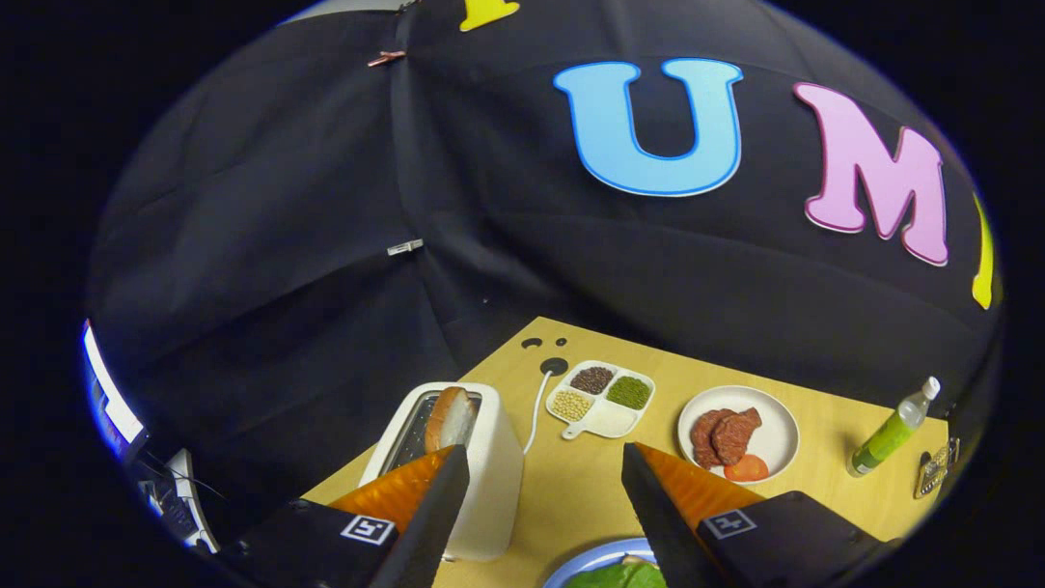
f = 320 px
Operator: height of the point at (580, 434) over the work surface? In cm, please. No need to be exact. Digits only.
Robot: 0
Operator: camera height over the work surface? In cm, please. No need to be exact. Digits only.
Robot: 41
